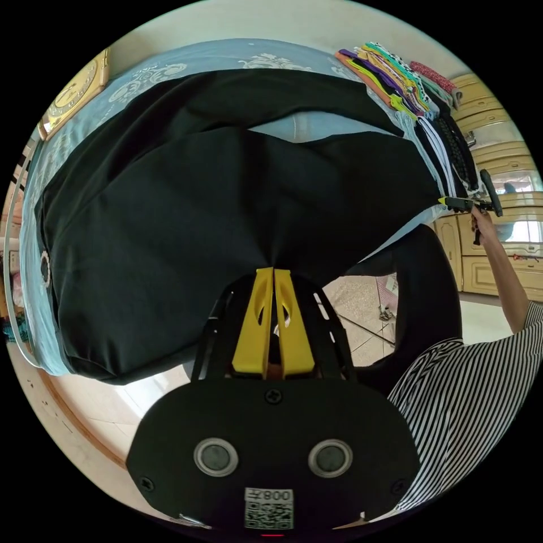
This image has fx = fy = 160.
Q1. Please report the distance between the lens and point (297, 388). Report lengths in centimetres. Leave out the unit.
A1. 4.9

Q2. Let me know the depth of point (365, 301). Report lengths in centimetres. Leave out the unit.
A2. 115.5

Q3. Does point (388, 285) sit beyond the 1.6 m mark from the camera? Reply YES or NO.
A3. NO.

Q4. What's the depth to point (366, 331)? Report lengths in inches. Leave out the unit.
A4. 45.2

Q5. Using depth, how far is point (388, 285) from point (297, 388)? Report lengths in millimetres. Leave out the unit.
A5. 1425

